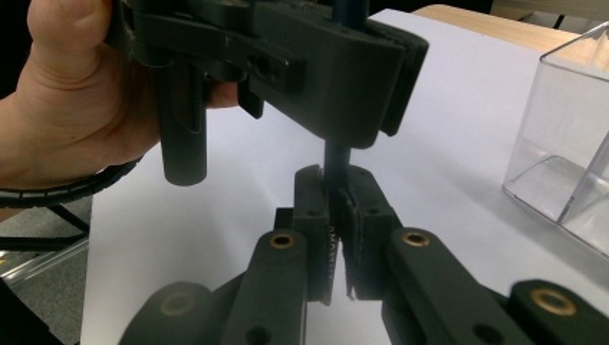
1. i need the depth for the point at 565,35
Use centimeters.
roughly 39.3 centimeters
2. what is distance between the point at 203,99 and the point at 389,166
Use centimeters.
roughly 17.9 centimeters
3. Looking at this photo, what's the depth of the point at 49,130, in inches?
roughly 5.7 inches
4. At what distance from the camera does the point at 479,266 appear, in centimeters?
roughly 19.2 centimeters
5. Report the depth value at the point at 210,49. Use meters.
roughly 0.081 meters
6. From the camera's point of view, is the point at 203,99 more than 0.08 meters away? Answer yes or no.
yes
